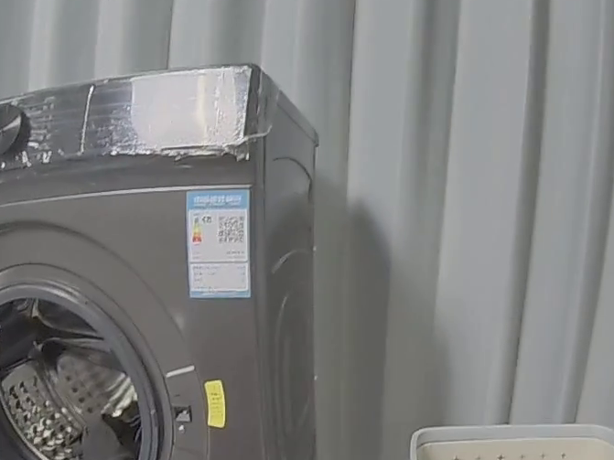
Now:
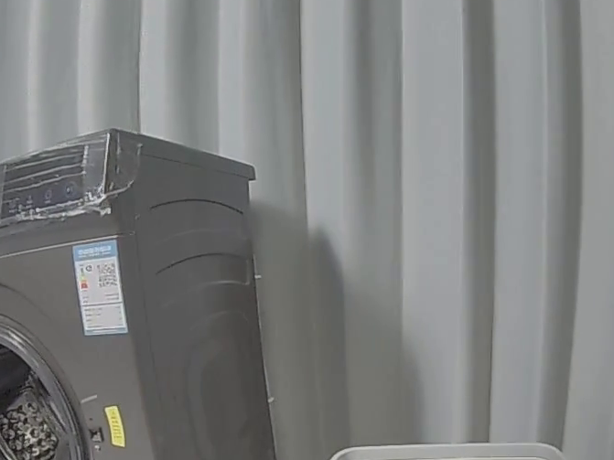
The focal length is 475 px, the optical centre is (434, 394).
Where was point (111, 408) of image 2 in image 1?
[212, 383]
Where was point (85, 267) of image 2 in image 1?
[201, 218]
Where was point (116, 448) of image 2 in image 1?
[211, 429]
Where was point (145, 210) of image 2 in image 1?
[270, 161]
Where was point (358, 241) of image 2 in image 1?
[408, 218]
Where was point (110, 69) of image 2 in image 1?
[140, 10]
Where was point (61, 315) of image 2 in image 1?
[157, 272]
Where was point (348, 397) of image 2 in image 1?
[383, 379]
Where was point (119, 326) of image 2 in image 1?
[240, 288]
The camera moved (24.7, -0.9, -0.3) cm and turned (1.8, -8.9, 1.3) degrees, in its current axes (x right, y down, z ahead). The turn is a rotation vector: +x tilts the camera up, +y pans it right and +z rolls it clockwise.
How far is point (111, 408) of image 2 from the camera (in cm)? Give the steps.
Same point in image 1: (212, 383)
Lens distortion: too large to triangulate
Estimated depth: about 53.7 cm
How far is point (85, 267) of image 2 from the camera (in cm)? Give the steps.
Same point in image 1: (201, 218)
Lens distortion: too large to triangulate
Estimated depth: about 47.9 cm
